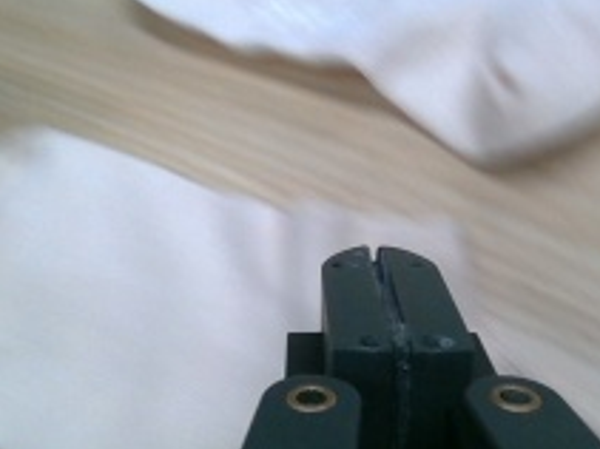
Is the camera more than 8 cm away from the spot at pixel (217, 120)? yes
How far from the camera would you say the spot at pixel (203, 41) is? The spot at pixel (203, 41) appears at a camera distance of 21.3 cm.
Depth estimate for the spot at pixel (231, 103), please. The spot at pixel (231, 103) appears at a camera distance of 19.2 cm.
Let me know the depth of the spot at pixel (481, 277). From the viewpoint of this photo, the spot at pixel (481, 277) is 13.9 cm away.
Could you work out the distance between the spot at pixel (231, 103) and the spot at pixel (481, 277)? As the crow flies, the spot at pixel (231, 103) to the spot at pixel (481, 277) is 9.5 cm.
